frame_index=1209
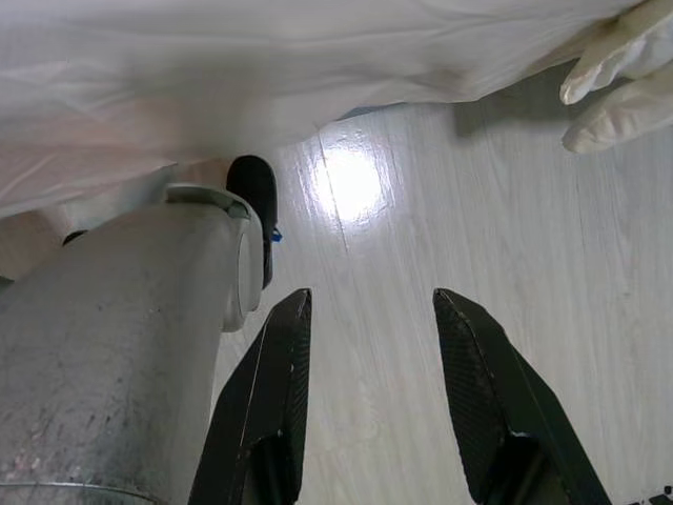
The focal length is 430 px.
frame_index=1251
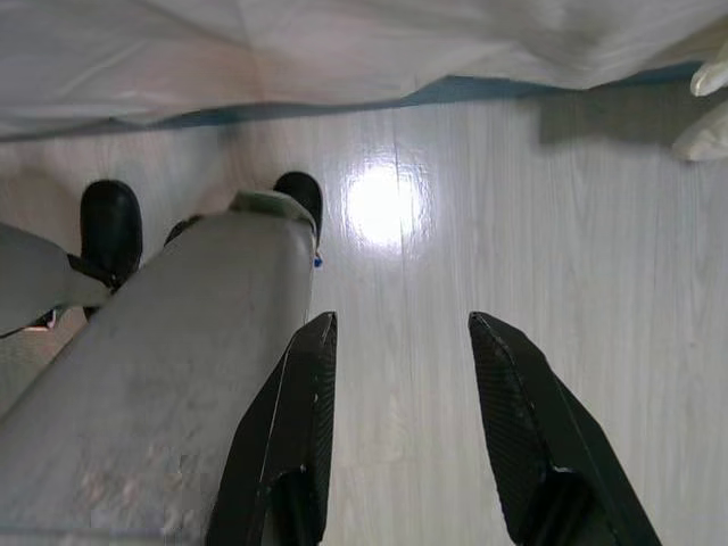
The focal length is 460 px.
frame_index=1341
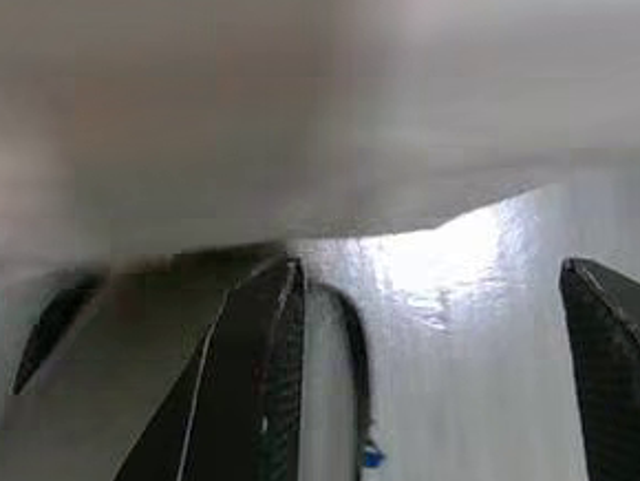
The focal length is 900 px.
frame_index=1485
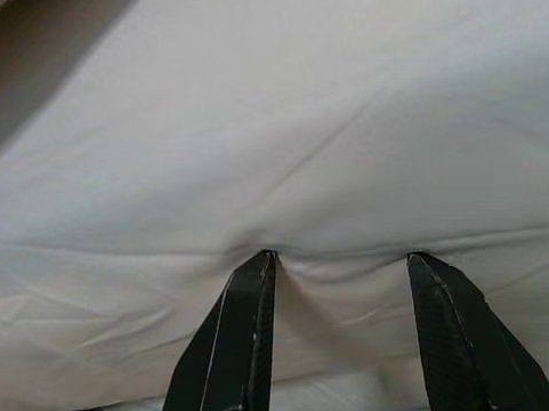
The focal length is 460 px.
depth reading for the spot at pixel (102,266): 113 millimetres.
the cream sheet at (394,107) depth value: 78 millimetres.
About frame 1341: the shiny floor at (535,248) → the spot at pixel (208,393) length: 552 millimetres.
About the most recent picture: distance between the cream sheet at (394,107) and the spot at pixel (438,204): 23 millimetres.
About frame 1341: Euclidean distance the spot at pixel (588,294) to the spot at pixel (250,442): 44 millimetres.
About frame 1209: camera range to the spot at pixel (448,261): 676 millimetres.
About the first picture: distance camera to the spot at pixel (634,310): 755 millimetres.
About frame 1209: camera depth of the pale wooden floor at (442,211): 659 millimetres.
